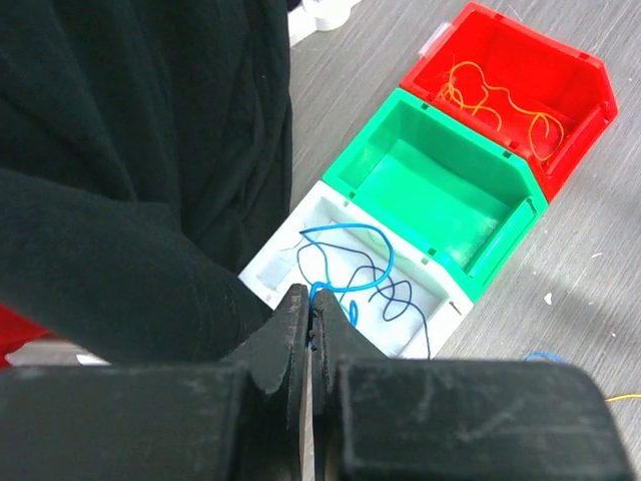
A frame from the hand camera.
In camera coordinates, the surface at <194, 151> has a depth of 385 mm.
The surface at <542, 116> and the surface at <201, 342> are 441 mm apart.
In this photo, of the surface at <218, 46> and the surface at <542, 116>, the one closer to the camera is the surface at <218, 46>.
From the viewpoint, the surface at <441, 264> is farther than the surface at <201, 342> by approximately 192 mm.
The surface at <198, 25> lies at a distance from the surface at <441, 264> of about 265 mm.
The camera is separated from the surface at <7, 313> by 292 mm.
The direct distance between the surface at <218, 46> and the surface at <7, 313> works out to 248 mm.
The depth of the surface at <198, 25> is 307 mm.
